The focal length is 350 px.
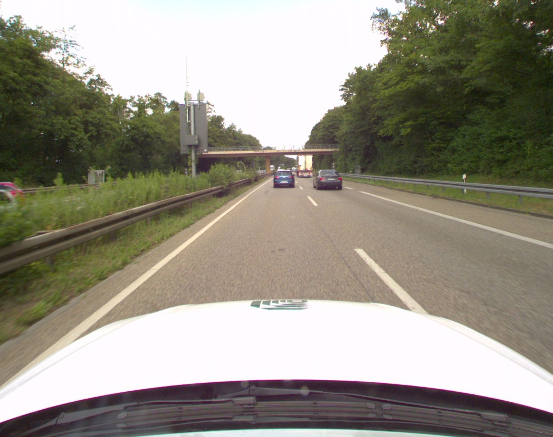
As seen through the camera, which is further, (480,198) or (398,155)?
(398,155)

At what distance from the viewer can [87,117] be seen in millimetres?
30063

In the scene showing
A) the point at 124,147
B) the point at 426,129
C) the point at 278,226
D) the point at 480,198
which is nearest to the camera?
the point at 278,226

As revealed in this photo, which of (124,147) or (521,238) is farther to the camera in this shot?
(124,147)

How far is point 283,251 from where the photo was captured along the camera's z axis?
21.8ft

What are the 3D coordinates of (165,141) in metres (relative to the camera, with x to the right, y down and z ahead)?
(-16.34, -11.25, 49.98)

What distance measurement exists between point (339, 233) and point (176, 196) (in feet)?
18.1

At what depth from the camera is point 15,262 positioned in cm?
402

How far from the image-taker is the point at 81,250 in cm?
636

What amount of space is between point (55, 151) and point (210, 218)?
28102mm

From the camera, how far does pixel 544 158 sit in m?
15.6

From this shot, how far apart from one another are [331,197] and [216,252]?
42.8 feet

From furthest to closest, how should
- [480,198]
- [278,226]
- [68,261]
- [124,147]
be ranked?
[124,147] → [480,198] → [278,226] → [68,261]

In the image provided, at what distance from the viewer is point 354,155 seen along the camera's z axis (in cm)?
5563

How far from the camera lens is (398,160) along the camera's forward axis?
110ft

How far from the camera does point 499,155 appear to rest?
1907 cm

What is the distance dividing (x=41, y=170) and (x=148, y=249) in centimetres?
2813

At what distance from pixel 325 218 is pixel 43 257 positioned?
7.82 meters

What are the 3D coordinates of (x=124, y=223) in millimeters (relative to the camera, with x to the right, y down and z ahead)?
(-2980, 70, 6875)

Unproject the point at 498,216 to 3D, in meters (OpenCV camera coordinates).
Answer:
(6.86, -0.10, 10.97)

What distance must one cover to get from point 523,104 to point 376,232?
46.2ft

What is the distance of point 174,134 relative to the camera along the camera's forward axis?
5325cm

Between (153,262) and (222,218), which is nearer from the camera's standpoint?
(153,262)
